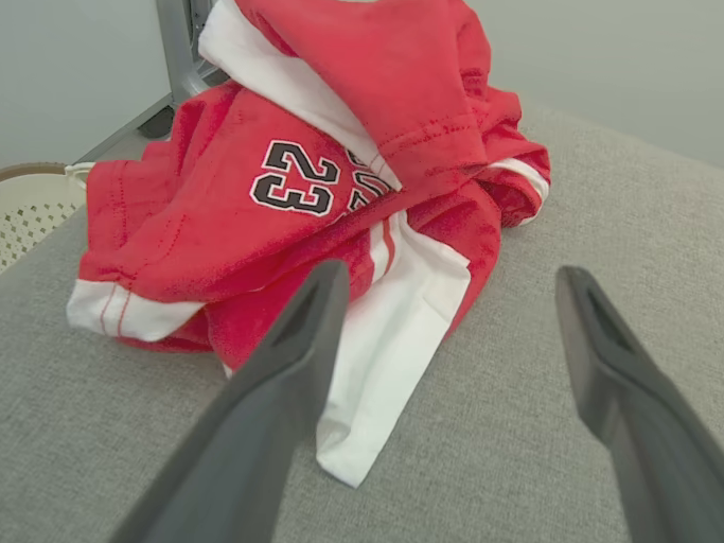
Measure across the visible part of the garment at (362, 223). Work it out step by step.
Physical span ≈ 17.3 cm
Edges: (181, 105), (475, 297)
Span in the image = sqrt((475 - 181)^2 + (297 - 105)^2) = 351 px
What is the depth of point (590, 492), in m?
0.219
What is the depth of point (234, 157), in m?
0.219
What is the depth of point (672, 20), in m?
0.686
